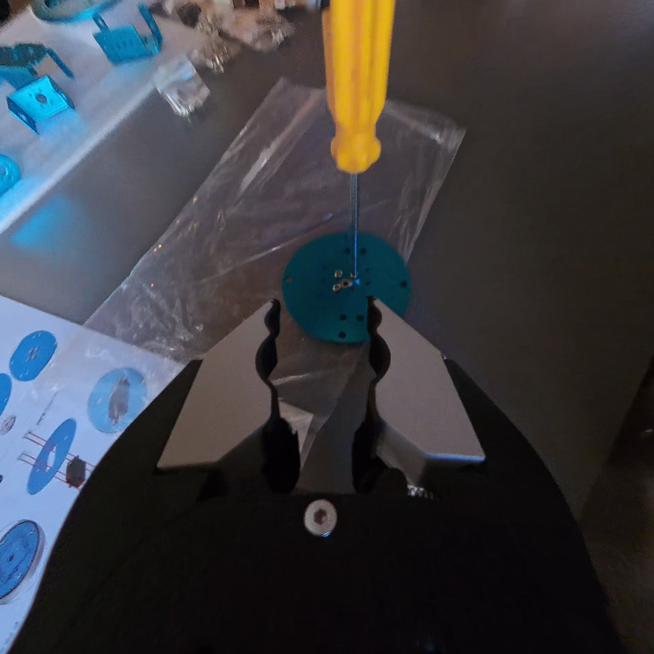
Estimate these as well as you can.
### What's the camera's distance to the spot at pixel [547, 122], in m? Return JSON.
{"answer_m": 0.195}

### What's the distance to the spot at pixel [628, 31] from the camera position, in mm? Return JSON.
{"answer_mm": 211}

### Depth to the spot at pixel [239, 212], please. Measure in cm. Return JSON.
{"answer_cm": 20.8}

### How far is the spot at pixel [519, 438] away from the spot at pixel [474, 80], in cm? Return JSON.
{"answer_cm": 27.6}

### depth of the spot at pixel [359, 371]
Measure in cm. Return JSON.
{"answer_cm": 16.0}

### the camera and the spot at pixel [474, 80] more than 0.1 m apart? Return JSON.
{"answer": true}

